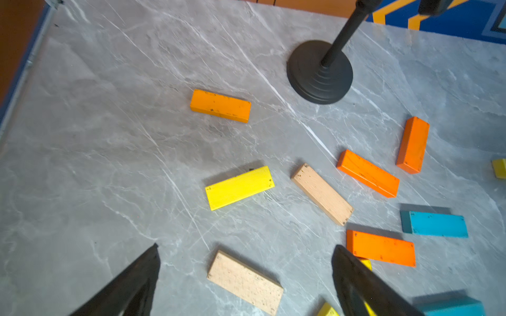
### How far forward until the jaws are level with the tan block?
59 mm.

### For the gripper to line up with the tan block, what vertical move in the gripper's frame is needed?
Down by 129 mm.

